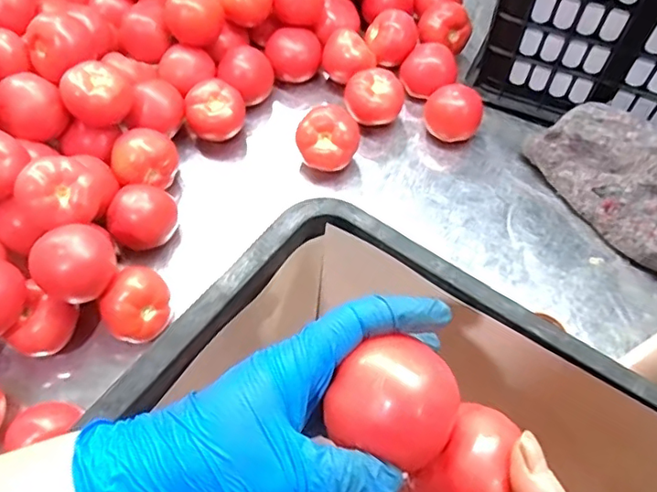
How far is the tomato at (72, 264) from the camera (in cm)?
55.3
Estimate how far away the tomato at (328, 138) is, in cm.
70.3
